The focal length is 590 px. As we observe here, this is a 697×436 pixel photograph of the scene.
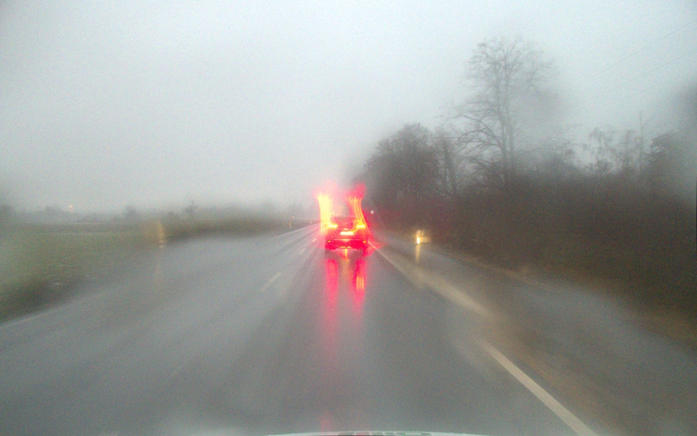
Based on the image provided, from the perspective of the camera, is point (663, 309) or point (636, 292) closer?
point (663, 309)

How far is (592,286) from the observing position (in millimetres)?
14411

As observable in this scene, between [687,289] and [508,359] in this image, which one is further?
[687,289]

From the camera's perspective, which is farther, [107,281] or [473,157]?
[473,157]

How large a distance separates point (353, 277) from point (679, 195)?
680 inches

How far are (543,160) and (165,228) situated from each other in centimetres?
2272

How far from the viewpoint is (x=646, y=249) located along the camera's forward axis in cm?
1451

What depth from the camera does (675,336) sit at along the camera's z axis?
29.9 ft

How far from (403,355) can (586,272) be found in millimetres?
10472

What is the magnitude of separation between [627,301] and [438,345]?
7346 millimetres

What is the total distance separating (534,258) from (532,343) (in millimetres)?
12378

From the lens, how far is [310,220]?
22.5m

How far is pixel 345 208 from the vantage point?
22.6m

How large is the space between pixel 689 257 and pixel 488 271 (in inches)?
302

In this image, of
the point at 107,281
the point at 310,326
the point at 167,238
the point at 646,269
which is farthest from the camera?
the point at 167,238

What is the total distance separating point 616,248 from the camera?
1414 cm

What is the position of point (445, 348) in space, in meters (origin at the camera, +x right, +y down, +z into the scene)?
(1.08, 1.52, 6.93)

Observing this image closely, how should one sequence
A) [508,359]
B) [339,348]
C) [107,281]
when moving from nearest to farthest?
1. [508,359]
2. [339,348]
3. [107,281]

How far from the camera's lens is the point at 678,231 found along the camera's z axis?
1276 centimetres

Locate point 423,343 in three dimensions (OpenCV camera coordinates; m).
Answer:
(0.85, 1.51, 7.22)

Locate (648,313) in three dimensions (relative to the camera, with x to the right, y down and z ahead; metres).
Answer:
(5.63, 1.80, 11.20)

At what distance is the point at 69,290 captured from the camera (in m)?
13.0

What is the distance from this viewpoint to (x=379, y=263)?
22615mm
